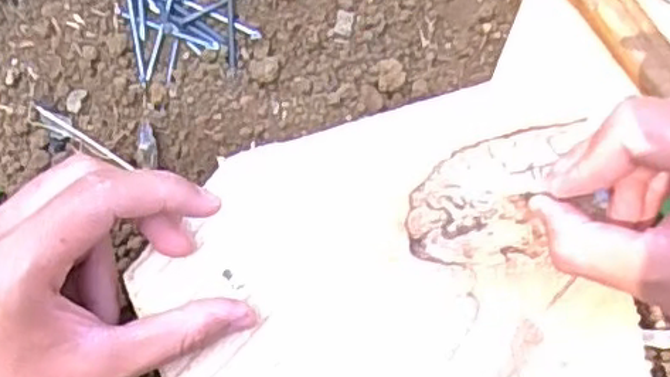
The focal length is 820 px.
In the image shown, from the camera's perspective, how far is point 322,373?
345mm

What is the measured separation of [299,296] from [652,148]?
0.146m

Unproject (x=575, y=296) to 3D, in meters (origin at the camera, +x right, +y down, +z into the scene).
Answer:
(0.105, 0.048, 0.369)

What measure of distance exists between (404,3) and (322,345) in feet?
0.618

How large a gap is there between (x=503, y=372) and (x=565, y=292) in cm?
4.4

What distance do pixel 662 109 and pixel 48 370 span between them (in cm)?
23.2

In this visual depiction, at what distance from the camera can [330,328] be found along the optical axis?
34.5 centimetres

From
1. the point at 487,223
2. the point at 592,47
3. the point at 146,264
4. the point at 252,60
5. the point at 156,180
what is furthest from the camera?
the point at 592,47

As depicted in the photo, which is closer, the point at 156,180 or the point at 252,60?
the point at 156,180

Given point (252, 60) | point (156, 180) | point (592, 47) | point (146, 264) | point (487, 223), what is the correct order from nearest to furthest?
point (156, 180) → point (146, 264) → point (487, 223) → point (252, 60) → point (592, 47)

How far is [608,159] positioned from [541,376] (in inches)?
4.54

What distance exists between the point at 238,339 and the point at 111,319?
0.053 metres

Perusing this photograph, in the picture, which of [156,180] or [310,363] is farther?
[310,363]

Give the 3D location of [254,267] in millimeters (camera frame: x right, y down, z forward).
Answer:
(-34, 33, 338)

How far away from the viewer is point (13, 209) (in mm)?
288

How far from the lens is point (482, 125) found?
1.184 feet

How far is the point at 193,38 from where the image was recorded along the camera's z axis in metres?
0.398

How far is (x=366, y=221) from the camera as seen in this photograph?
1.142 feet

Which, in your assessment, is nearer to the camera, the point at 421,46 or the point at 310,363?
the point at 310,363

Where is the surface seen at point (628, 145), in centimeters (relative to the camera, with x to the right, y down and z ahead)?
(10.1, -1.5, 29.4)

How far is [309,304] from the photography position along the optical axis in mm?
343

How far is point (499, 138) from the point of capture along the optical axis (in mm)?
362

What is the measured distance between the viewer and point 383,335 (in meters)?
0.351
